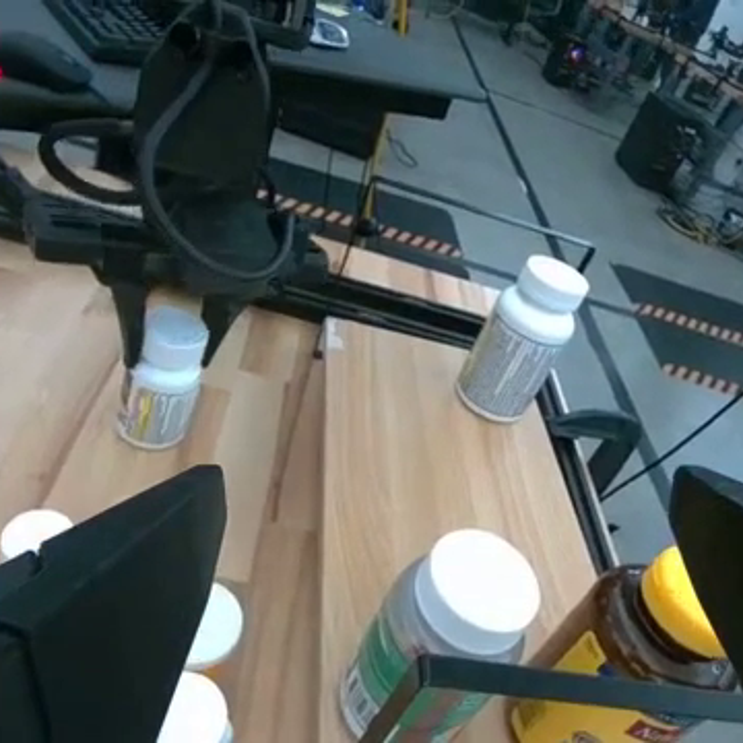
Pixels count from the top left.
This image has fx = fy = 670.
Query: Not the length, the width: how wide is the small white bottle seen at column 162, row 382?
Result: Just about 4.6 centimetres.
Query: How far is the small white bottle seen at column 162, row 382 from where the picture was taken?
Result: About 44.9 centimetres.
